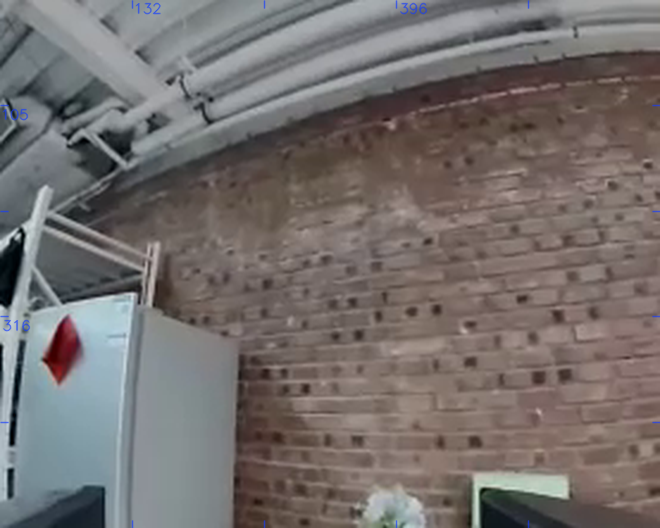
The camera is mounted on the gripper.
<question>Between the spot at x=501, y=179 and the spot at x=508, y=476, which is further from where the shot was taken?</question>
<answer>the spot at x=501, y=179</answer>
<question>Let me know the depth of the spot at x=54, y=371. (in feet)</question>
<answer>2.6 feet</answer>
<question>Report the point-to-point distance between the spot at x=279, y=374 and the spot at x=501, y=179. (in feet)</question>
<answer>3.4 feet</answer>
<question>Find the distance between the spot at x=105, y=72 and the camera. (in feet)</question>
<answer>4.6 feet</answer>
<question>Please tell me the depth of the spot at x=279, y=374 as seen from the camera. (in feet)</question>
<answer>4.0 feet</answer>
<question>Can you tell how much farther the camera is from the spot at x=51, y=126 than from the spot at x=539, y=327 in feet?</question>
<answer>1.9 feet</answer>
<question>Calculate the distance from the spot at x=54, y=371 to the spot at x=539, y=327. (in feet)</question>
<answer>4.6 feet</answer>
